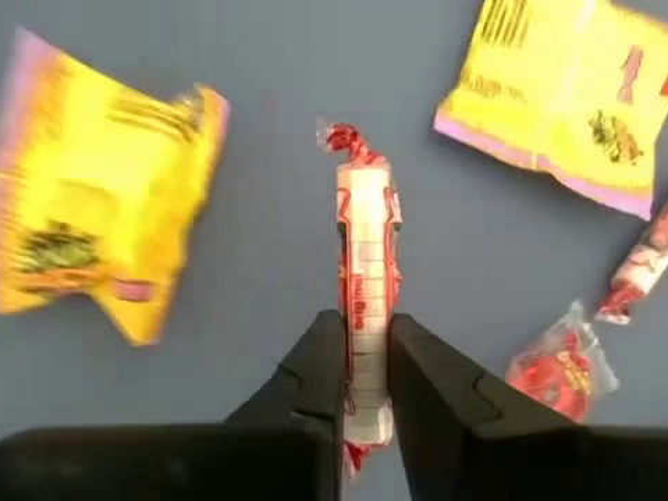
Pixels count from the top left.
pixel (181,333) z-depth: 14.2 cm.
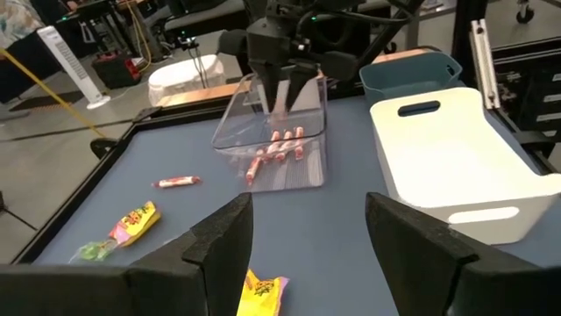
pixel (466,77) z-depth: 50.5 cm.
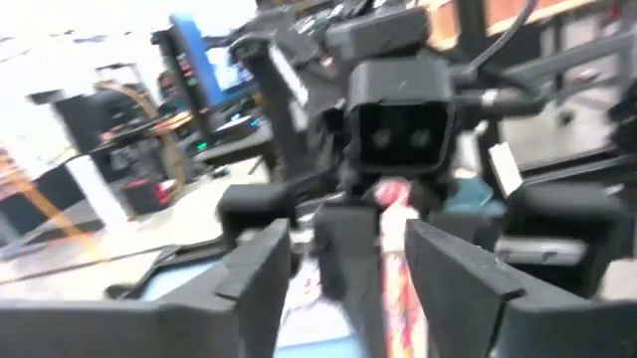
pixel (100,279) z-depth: 276.5 cm.
